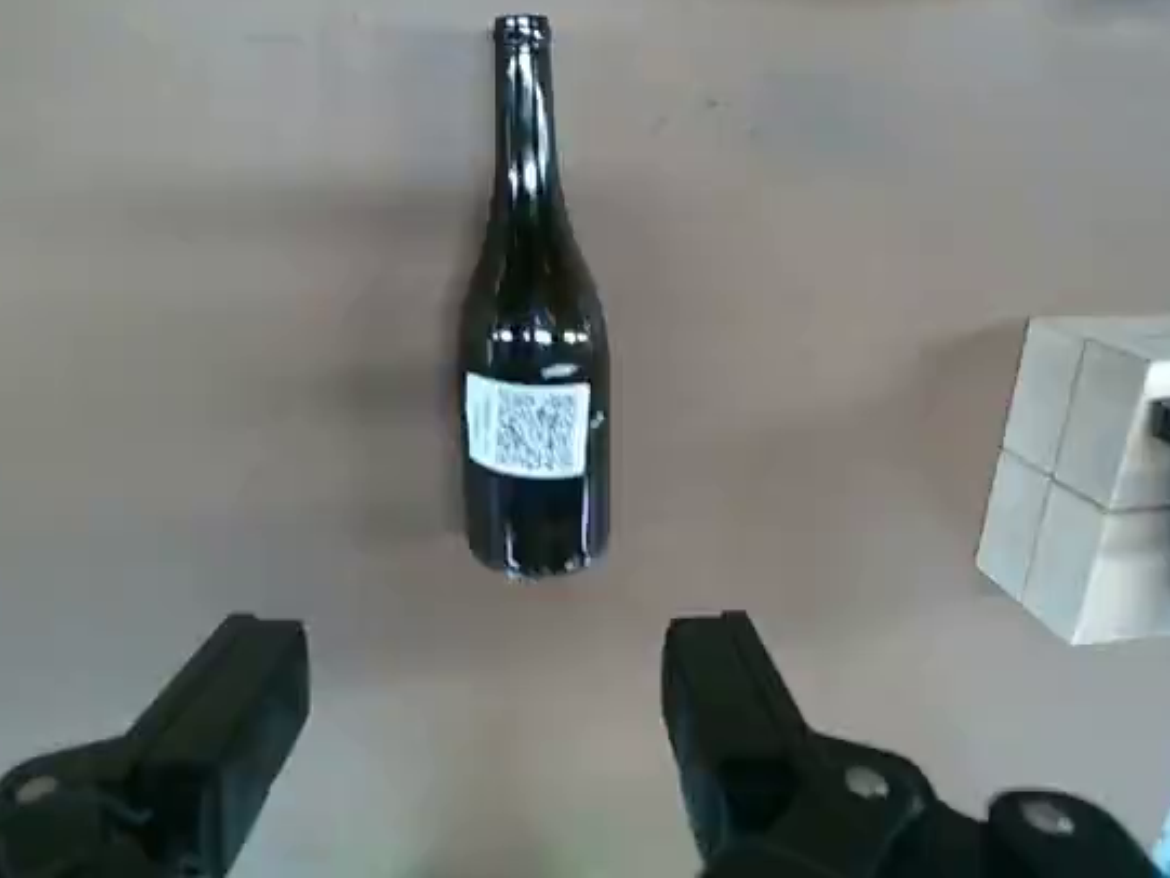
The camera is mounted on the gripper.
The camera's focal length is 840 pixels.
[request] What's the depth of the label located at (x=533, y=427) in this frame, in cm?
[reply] about 43.3 centimeters
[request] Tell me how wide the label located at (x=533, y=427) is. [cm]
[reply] about 6.4 centimeters
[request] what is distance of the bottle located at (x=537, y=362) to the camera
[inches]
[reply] about 16.9 inches
